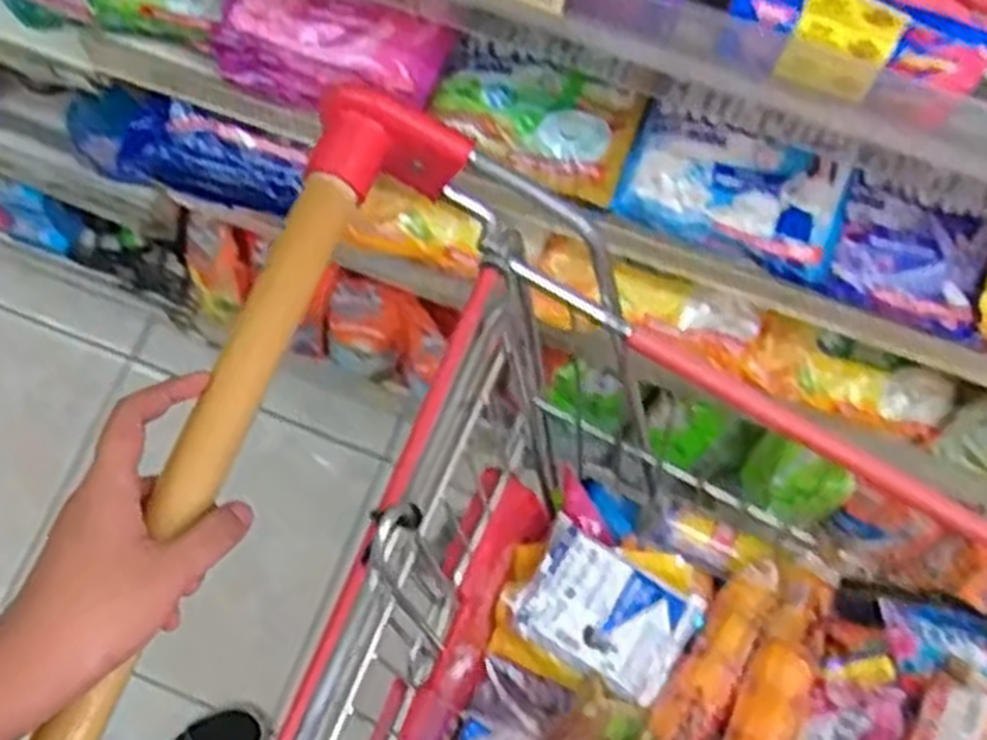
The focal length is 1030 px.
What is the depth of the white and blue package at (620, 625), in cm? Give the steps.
Edge pixels: (532, 574), (679, 659)
Actual size: about 12.1 cm
Size in the image = sqrt((679 - 532)^2 + (659 - 574)^2) = 170 px
Depth = focal length * actual size / size in the image = 1030 * 12.1 / 170 = 73.3 cm
